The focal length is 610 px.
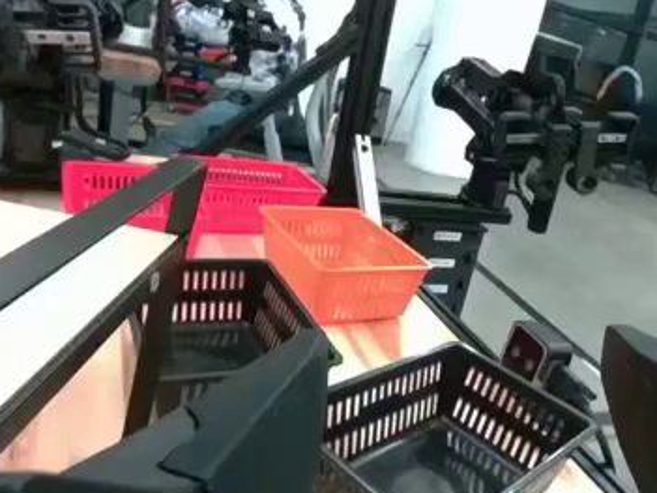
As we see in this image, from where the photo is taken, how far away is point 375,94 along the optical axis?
817 millimetres

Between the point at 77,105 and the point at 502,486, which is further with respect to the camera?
the point at 77,105

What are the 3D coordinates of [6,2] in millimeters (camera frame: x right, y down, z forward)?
(-246, -189, 504)

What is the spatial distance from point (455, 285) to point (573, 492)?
1.936 ft

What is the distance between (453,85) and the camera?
77.6cm

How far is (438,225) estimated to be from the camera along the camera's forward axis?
3.009 ft

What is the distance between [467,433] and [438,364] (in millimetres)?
53

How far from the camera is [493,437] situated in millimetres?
404

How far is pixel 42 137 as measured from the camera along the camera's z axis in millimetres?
703

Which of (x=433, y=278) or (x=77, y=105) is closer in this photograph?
(x=77, y=105)

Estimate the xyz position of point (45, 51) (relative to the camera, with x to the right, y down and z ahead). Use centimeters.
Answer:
(-23.4, -16.4, 54.3)

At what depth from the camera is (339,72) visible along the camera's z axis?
0.870 m

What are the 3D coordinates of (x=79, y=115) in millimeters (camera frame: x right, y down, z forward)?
(-275, -147, 721)

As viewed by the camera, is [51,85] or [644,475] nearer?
[644,475]

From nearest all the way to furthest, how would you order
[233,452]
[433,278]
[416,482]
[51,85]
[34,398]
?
[233,452] → [34,398] → [416,482] → [51,85] → [433,278]

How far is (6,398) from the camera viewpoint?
0.478 ft

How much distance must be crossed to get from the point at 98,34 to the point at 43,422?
12.81 inches

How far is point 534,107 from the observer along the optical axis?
2.238ft

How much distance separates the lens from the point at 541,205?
0.688 m

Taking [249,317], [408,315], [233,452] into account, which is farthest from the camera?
[408,315]

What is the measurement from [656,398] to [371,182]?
0.733m

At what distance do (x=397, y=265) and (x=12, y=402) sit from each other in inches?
20.06
